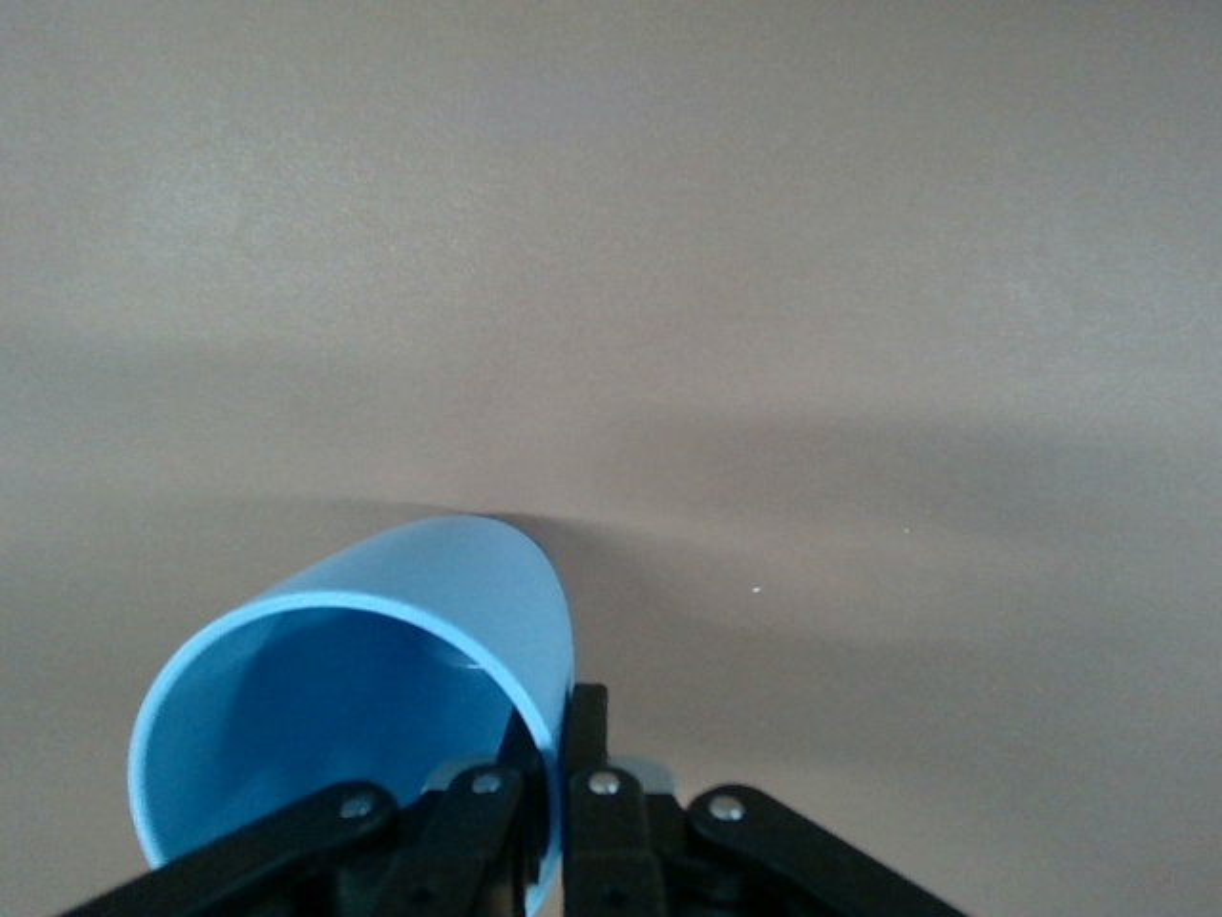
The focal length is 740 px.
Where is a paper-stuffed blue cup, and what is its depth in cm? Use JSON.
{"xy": [384, 667], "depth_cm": 21.2}
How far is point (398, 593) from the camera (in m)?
0.12
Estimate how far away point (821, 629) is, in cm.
23.2
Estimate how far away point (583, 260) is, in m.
0.22
